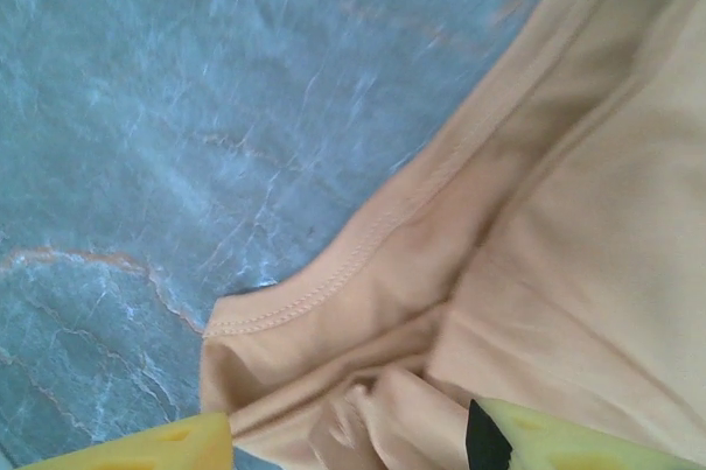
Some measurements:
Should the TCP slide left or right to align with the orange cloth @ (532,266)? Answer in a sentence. That's right.
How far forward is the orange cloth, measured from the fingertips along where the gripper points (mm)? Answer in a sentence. The orange cloth is 57mm ahead.
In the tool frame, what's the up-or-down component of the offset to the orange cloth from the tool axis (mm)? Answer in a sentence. I'd say 8mm up.
